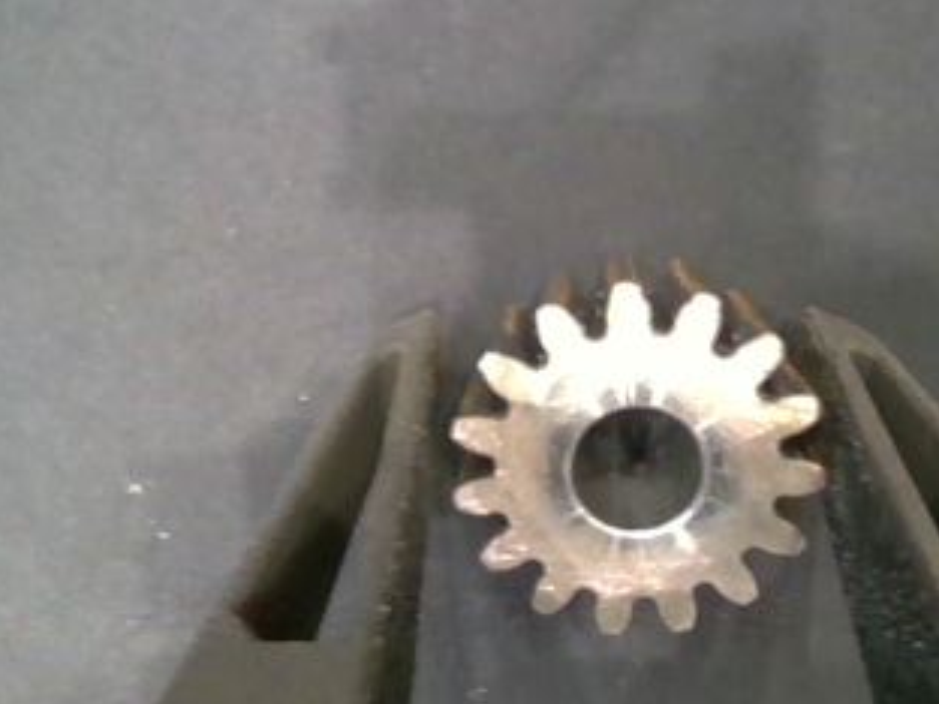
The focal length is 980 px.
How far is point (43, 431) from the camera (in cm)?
14.1
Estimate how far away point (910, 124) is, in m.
0.121
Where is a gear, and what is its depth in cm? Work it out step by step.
Pixel: (642, 383)
Edge pixels: (630, 281), (644, 596)
Apparent size = sqrt((644 - 630)**2 + (596 - 281)**2) = 315 px
Actual size ~ 3.8 cm
Distance from the camera = focal length * actual size / apparent size = 980 * 3.8 / 315 = 11.8 cm
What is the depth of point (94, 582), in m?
0.148
